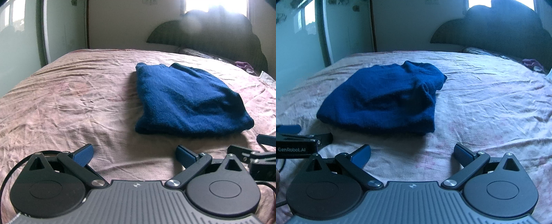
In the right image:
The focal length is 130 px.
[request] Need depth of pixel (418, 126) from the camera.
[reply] The depth is 0.150 meters.
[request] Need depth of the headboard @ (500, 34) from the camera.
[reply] The depth is 0.989 meters.
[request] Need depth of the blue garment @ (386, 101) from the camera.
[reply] The depth is 0.192 meters.
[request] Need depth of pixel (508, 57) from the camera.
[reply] The depth is 0.900 meters.
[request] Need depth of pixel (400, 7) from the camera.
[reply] The depth is 1.123 meters.
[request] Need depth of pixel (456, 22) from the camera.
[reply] The depth is 1.091 meters.
